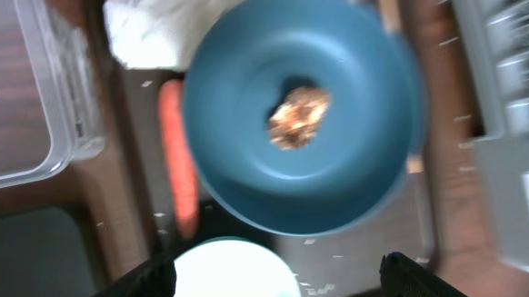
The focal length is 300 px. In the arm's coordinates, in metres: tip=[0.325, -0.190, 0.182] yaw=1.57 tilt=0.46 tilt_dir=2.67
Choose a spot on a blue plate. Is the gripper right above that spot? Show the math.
Blue plate: pixel (283, 44)
Going straight down, the gripper lands at: (237, 193)
Gap right in the picture ~ 0.041 m
Gap up in the picture ~ 0.133 m
Picture right, in the arm's axes = (cos(yaw), sin(yaw)) = (cos(1.57), sin(1.57)) = (0.001, 1.000)
Picture up, in the arm's axes = (-sin(yaw), cos(yaw)) = (-1.000, 0.001)
Move = gap right * picture right + gap up * picture up = 0.041 * (0.001, 1.000) + 0.133 * (-1.000, 0.001) = (-0.133, 0.041) m
Target = tip + move = (0.325, -0.190) + (-0.133, 0.041) = (0.192, -0.149) m
Distance to move = sqrt((-0.133)**2 + 0.041**2) = 0.139 m
Lined up (within 0.02 m)? 0.139 >= 0.02, so no
